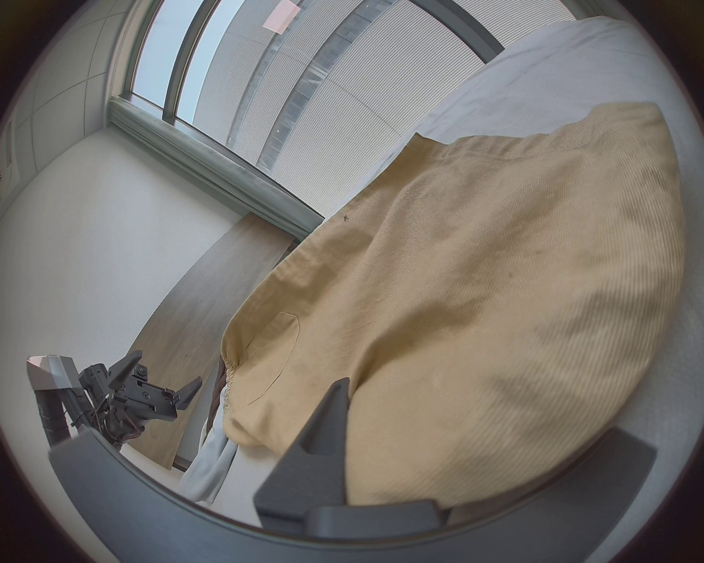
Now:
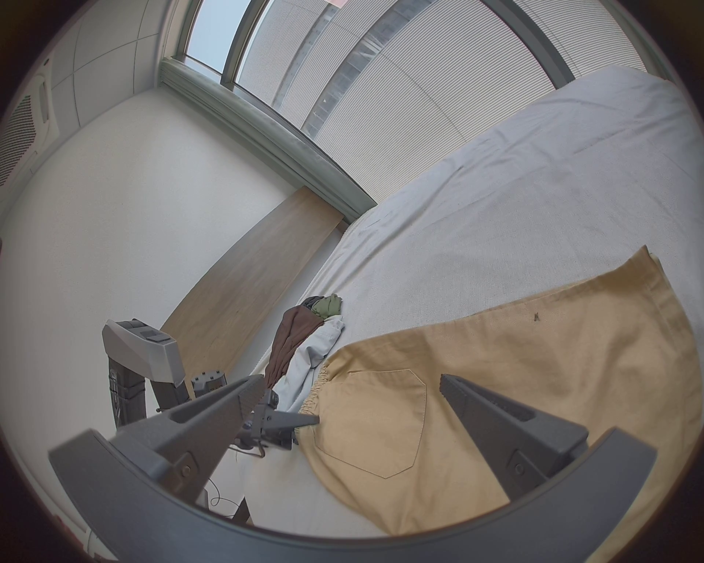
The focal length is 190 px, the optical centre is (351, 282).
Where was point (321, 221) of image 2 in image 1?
[270, 246]
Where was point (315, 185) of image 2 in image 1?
[260, 210]
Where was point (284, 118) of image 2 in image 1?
[224, 146]
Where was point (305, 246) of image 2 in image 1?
[254, 274]
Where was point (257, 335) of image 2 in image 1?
[211, 379]
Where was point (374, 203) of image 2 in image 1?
[323, 220]
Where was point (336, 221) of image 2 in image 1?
[287, 244]
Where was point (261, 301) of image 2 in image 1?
[210, 341]
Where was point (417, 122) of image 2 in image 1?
[352, 129]
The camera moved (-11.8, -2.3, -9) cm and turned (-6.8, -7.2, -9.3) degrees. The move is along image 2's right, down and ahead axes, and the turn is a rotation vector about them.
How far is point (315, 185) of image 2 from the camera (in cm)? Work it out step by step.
Match in image 1: (260, 210)
Lens distortion: too large to triangulate
Estimated depth ≈ 125.2 cm
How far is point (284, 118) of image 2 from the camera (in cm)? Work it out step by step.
Match in image 1: (224, 146)
Lens distortion: too large to triangulate
Estimated depth ≈ 109.6 cm
